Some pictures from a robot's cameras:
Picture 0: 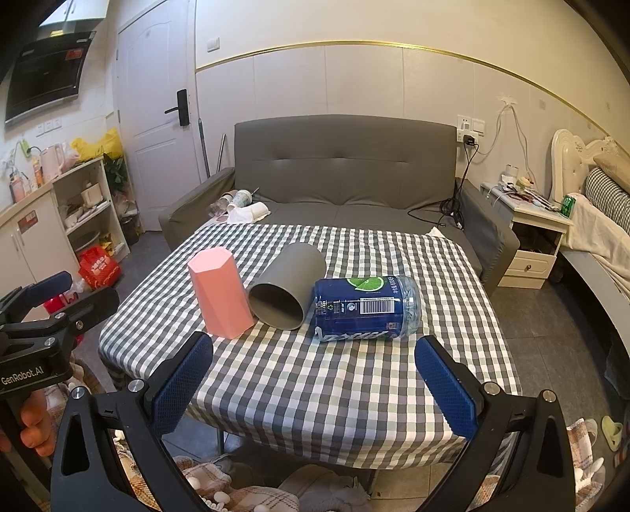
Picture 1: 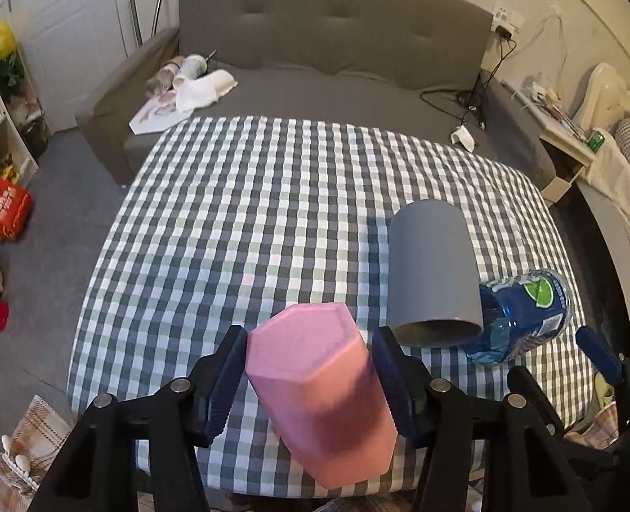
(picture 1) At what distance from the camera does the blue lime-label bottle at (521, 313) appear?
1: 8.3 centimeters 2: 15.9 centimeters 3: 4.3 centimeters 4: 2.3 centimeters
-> 2
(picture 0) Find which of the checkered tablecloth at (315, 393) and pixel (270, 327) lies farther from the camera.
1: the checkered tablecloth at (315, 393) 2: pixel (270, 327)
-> 2
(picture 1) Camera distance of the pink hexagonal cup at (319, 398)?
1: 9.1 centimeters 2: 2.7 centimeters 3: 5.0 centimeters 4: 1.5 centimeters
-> 1
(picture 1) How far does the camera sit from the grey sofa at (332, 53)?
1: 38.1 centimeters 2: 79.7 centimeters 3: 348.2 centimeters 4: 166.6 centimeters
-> 2
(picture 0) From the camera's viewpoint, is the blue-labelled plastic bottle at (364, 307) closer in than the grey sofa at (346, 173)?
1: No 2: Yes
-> 2
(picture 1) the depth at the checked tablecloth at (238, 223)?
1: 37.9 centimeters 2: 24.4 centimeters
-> 2
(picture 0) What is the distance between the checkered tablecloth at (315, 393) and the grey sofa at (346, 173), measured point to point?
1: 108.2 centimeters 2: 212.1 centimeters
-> 1
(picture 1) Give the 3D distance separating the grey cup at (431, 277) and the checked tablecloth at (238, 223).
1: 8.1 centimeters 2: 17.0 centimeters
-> 2
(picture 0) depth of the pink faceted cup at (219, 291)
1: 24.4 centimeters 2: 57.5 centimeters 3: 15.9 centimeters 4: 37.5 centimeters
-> 1
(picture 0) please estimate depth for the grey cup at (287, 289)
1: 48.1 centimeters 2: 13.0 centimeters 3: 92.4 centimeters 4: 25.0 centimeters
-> 4
